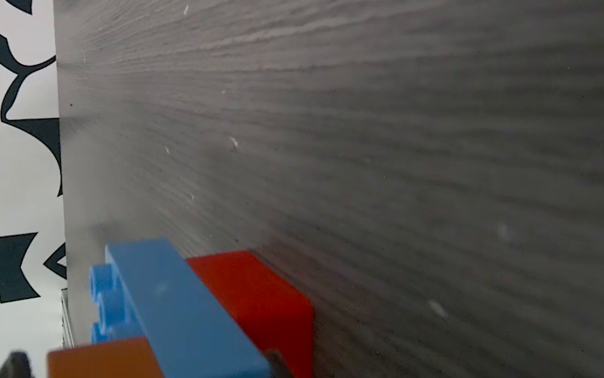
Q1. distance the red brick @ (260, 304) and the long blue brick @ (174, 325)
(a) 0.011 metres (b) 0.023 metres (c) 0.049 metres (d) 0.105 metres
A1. b

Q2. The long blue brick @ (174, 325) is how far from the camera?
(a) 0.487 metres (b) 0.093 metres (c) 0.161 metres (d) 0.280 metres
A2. b

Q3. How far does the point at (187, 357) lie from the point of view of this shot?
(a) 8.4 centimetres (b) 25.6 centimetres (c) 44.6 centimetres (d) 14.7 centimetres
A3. a

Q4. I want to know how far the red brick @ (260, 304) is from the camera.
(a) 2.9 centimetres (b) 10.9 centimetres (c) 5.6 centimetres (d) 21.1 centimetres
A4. b

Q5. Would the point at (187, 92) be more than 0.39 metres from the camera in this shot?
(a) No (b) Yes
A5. a

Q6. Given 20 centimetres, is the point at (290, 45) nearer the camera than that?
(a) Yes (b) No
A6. a

